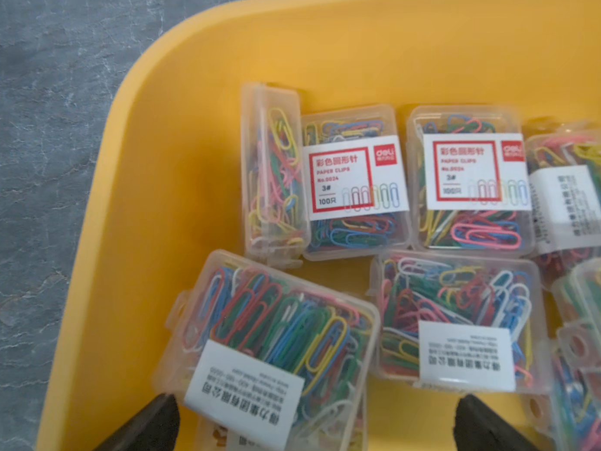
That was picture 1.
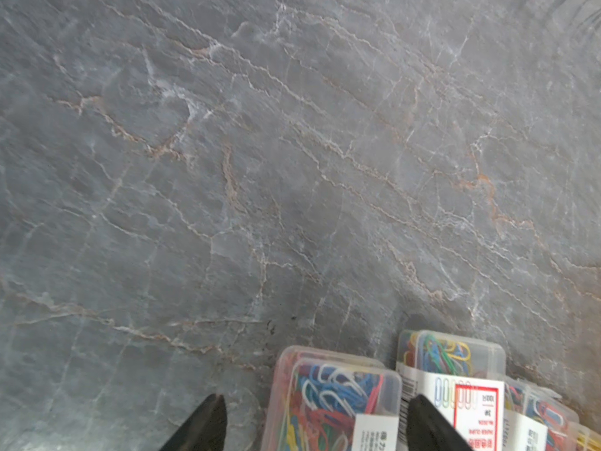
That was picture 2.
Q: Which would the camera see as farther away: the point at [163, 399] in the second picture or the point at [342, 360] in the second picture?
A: The point at [342, 360] in the second picture, I'd say.
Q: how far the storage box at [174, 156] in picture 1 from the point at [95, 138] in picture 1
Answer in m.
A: The distance is about 0.11 m.
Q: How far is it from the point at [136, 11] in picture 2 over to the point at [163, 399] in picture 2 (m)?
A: approx 0.15 m
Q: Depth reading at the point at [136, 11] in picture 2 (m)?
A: Around 0.13 m.
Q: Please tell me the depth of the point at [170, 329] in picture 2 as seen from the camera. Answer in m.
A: I'd say 0.12 m.
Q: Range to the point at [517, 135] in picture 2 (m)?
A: Around 0.21 m.
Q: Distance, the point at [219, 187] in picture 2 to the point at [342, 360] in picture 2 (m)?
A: Approximately 0.09 m.
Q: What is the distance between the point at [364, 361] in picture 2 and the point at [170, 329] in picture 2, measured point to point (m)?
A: About 0.09 m.
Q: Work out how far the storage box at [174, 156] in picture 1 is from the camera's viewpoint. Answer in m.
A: Its depth is about 0.13 m.
